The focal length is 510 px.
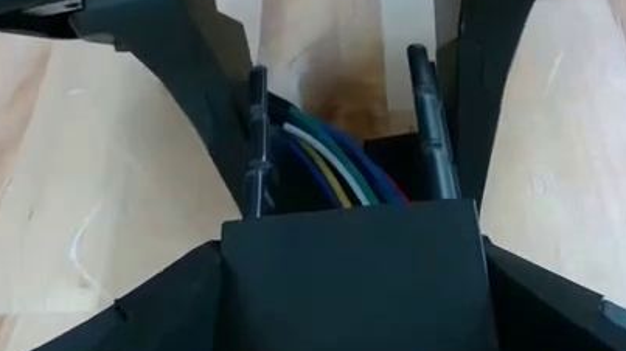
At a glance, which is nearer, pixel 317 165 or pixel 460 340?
pixel 460 340

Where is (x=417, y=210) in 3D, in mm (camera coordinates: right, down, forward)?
(19, 6, 90)

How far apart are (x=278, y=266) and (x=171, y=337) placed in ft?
0.09

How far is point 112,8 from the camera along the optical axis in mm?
95

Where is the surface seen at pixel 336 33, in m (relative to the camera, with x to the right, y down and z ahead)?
(0.008, -0.049, 0.173)

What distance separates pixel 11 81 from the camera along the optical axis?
192 millimetres

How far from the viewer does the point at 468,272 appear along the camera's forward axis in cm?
8.5

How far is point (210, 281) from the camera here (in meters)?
0.08

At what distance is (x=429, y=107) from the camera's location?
0.11m

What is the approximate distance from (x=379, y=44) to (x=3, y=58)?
148 mm

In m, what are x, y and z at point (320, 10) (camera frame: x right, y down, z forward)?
(0.003, -0.059, 0.179)

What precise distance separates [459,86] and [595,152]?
55mm

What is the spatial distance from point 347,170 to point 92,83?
0.11 m

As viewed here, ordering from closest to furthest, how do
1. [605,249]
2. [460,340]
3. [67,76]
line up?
[460,340]
[605,249]
[67,76]

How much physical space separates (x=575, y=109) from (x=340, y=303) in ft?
0.33

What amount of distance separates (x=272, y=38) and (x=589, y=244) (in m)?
0.12

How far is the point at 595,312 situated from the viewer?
0.07 meters

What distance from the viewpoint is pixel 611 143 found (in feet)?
0.45

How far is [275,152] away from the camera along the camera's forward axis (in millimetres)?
127

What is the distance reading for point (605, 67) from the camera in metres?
0.15

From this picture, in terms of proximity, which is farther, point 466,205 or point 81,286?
point 81,286

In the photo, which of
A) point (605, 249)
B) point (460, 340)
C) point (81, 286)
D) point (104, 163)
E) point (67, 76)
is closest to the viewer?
point (460, 340)

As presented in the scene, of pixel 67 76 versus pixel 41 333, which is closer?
pixel 41 333
